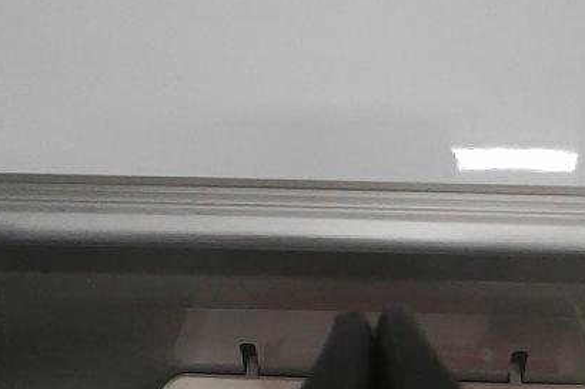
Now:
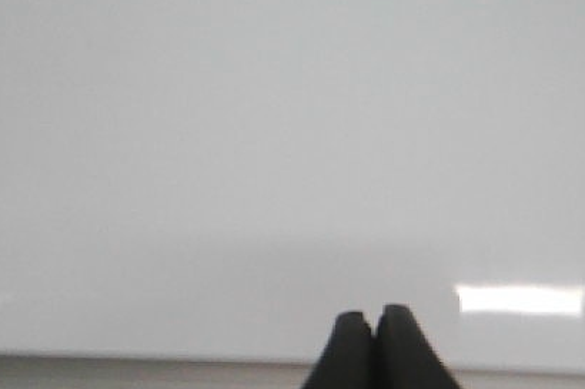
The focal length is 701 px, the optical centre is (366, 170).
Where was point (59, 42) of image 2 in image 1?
out of view
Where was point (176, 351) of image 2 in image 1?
[149, 171]
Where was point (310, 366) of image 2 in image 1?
[295, 186]
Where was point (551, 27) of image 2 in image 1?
out of view
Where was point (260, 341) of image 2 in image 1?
[240, 161]
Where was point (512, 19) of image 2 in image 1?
out of view
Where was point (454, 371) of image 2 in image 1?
[449, 191]
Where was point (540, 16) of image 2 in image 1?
out of view
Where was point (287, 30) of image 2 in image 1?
out of view
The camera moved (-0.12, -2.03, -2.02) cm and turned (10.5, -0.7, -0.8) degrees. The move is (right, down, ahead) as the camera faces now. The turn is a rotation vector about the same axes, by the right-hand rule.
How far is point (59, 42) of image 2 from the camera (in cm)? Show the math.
In image 1: out of view, so can't triangulate
Depth ≈ 25.8 cm
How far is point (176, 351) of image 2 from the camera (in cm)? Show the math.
In image 1: (149, 171)
Lens distortion: small
Without the rotation = (149, 171) rotated by (-10.5, 0.7, 0.8) degrees = (154, 298)
Shift in y = 298 − 351 = -53 px
Pixels from centre = 298 − 170 = 128 px
Depth = (focal length × move down − pixels from centre × move ahead) / shift = (701 × (-2.03) − 128 × (-2.02)) / (-53) = (-1423.03 − (-258.56)) / (-53) = -1164.47 / (-53) = 22.0 cm
